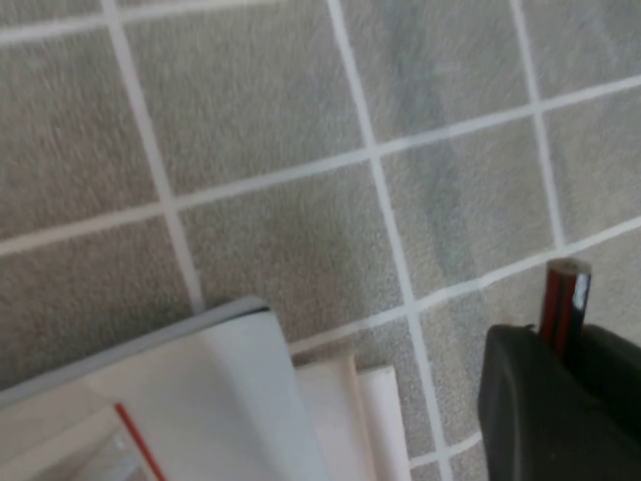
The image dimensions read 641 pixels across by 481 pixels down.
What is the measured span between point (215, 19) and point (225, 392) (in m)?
0.079

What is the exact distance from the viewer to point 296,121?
0.139 metres

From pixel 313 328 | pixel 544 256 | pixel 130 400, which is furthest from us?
pixel 544 256

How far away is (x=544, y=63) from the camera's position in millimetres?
160

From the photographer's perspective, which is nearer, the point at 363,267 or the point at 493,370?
the point at 493,370

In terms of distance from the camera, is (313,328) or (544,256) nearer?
(313,328)

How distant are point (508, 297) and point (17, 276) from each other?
4.58 inches

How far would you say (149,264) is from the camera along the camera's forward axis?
128 millimetres

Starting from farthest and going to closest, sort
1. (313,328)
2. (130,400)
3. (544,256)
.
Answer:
(544,256)
(313,328)
(130,400)

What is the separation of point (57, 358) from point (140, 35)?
6.8cm

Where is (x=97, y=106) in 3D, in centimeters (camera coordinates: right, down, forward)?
(-4.4, -2.9, 12.4)

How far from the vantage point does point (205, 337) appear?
11.3 cm

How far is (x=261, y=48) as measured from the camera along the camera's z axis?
0.135 meters

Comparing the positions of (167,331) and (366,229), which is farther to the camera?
(366,229)

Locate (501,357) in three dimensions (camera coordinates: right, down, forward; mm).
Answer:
(32, 19, 104)

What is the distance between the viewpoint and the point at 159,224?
129mm

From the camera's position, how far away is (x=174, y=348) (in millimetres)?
111

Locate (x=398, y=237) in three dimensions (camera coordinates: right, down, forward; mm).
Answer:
(21, -2, 148)

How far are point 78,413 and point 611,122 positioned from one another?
0.496 ft

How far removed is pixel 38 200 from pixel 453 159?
9.6cm

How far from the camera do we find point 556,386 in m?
0.089

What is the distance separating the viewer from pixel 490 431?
0.363 ft

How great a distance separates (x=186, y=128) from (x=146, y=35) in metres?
0.020
